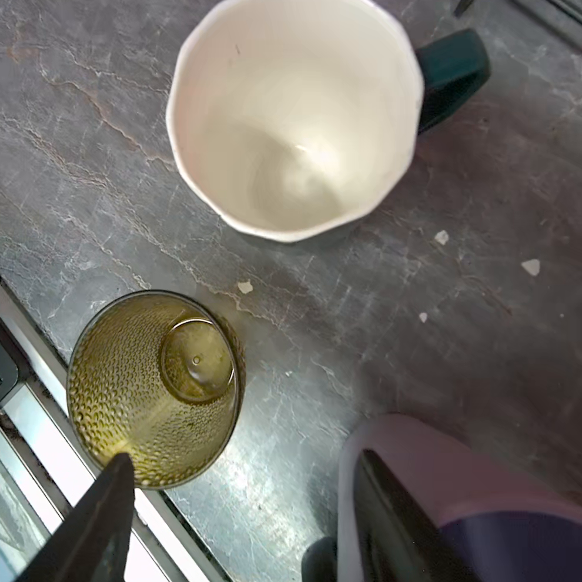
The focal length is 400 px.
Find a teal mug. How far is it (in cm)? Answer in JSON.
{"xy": [306, 94], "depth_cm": 16.3}
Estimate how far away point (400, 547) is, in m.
0.073
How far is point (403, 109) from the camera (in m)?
0.128
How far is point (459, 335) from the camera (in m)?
0.219
